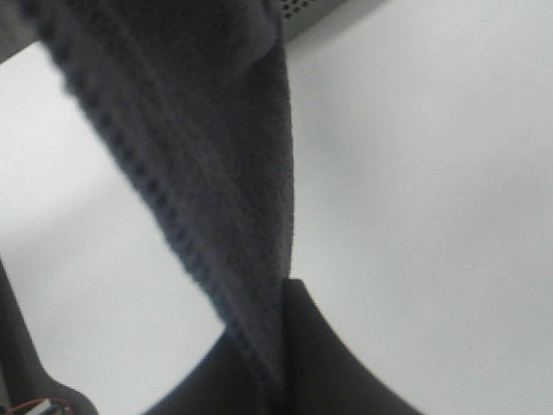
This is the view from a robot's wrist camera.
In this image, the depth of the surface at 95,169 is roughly 0.49 metres.
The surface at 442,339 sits 0.34 metres from the camera.
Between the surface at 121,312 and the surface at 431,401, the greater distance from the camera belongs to the surface at 121,312.
